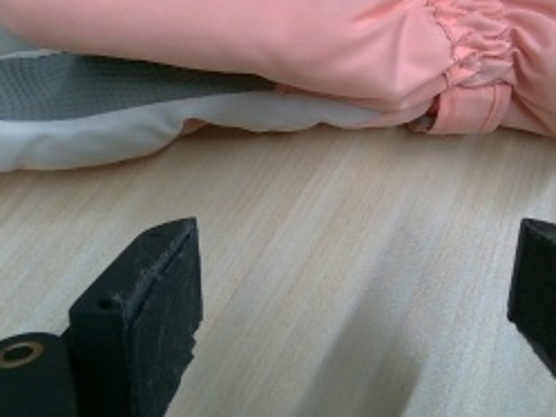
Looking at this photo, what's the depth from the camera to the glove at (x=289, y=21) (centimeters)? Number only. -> 11.0
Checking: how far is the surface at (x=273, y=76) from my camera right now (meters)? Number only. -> 0.117
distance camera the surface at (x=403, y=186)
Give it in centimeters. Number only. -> 14.4
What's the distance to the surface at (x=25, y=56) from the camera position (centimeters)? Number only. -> 12.4
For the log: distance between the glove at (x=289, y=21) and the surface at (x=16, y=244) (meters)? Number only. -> 0.087
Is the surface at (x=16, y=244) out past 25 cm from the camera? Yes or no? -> no
